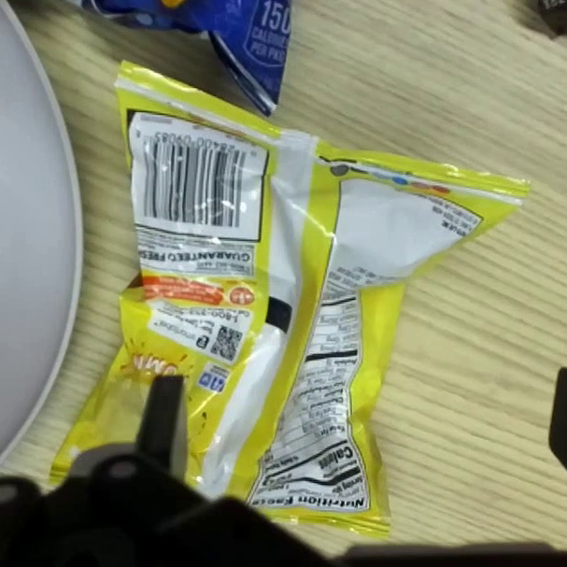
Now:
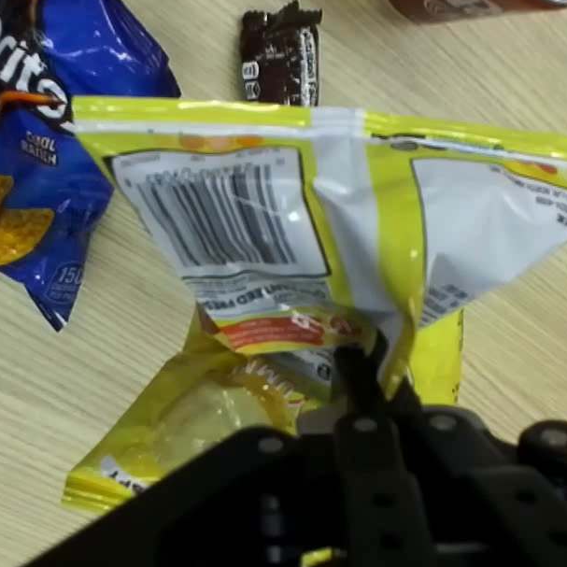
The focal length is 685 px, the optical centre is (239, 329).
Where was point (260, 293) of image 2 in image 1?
moved
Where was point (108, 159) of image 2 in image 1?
moved
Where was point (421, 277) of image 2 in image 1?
moved
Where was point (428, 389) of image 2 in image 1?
moved
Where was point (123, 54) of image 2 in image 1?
out of view
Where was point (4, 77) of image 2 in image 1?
out of view
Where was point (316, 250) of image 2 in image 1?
moved
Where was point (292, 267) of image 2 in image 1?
moved
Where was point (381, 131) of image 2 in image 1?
moved
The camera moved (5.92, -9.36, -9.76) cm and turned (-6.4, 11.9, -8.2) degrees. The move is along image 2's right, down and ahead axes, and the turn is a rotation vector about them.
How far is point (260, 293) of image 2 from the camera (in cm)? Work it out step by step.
Match in image 1: it moved, so can't triangulate
Depth ≈ 15.5 cm
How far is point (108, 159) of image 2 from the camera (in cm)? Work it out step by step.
Match in image 1: it moved, so can't triangulate
Depth ≈ 13.0 cm
